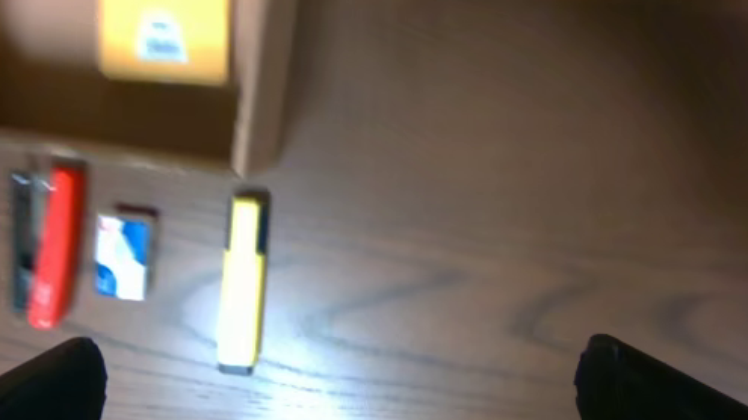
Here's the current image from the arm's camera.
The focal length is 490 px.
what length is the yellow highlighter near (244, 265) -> 12.3 cm.
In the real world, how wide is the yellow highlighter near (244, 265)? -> 2.7 cm.
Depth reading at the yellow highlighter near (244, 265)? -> 31.2 cm.
